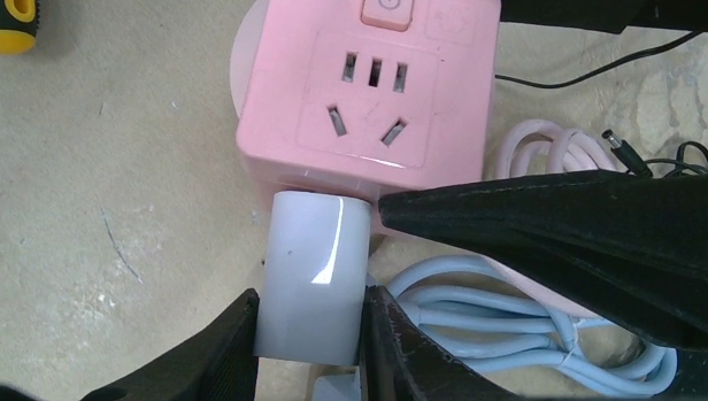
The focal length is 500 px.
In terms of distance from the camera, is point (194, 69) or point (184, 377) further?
point (194, 69)

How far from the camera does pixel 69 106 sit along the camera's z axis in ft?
0.647

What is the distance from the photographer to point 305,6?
12.2 centimetres

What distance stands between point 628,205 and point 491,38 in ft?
0.201

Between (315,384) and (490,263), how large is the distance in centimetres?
10.0

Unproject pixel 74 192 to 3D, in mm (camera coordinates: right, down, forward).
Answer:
(-116, -3, 200)

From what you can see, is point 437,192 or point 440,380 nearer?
point 440,380

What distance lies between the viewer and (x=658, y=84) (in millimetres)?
276

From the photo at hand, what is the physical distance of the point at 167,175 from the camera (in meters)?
0.210

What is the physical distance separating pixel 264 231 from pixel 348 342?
11.3 centimetres

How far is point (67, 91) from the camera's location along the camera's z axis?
0.645ft

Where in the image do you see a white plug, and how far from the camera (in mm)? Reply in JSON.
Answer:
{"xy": [312, 271], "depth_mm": 121}

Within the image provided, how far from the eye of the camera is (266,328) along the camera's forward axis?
0.389 ft

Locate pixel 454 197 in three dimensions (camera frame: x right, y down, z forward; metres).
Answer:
(0.022, -0.001, 0.109)

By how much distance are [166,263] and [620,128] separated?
0.244 metres

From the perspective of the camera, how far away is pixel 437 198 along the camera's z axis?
0.368 ft

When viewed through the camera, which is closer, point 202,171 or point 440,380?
point 440,380

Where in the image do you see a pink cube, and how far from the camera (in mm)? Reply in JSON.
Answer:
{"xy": [374, 82], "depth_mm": 121}

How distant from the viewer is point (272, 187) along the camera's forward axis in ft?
0.426
